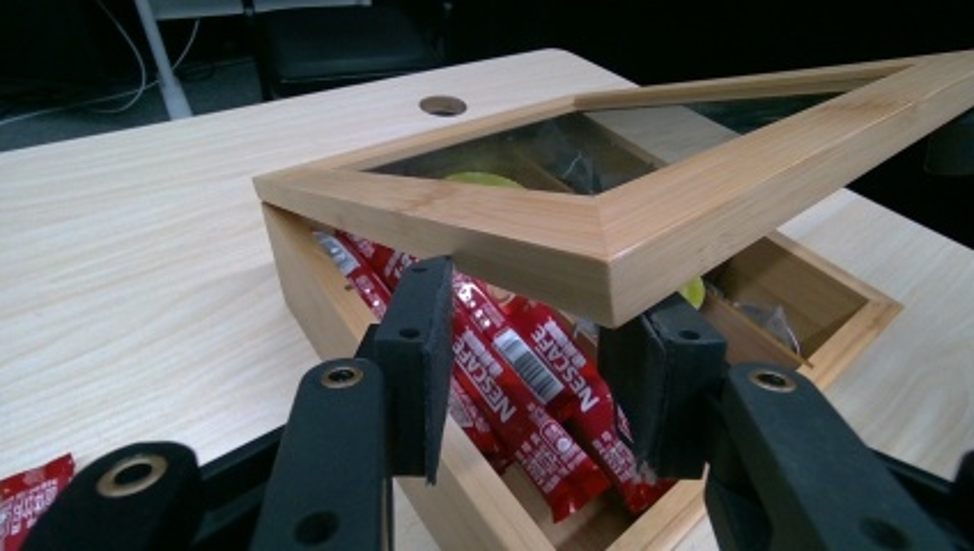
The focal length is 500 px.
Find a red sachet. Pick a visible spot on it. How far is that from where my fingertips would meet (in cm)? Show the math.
Where the fingertips would meet: pixel (529, 308), depth ~ 11.4 cm
Red sachet: pixel (566, 476), depth ~ 17.9 cm
Ahead = object depth - fingertip depth = 17.9 - 11.4 = 6.5 cm
Right of the fingertips ~ 1.9 cm
Down from the fingertips ~ 6.5 cm
Straight-line distance = sqrt(ahead**2 + right**2 + down**2) = sqrt(6.5**2 + 1.9**2 + 6.5**2) = 9.4 cm
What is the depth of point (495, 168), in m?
0.288
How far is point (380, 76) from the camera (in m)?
1.153
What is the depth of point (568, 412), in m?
0.191
